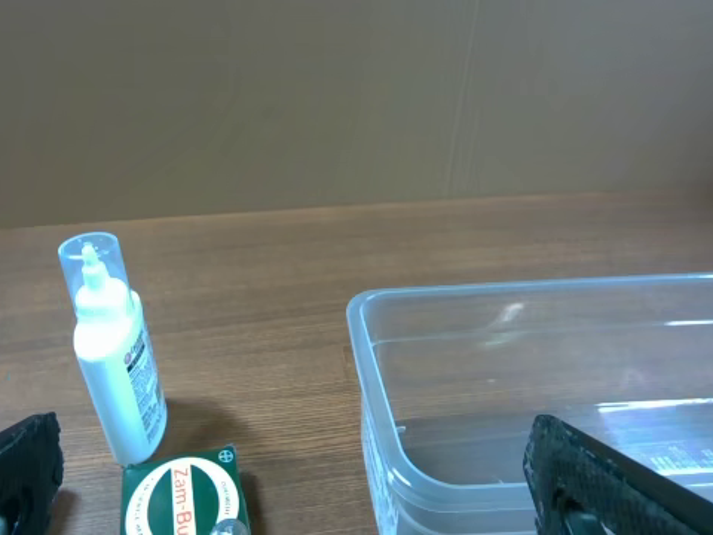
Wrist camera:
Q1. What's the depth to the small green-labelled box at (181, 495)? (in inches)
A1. 9.5 inches

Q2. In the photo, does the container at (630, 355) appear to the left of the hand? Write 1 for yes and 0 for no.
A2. 0

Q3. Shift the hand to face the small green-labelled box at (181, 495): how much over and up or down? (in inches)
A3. 2.3 inches left, then 5.4 inches down

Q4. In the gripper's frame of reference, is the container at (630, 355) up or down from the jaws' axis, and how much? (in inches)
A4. 4.4 inches down

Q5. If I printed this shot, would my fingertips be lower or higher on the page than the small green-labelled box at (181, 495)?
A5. higher

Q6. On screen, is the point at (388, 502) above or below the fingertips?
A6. below

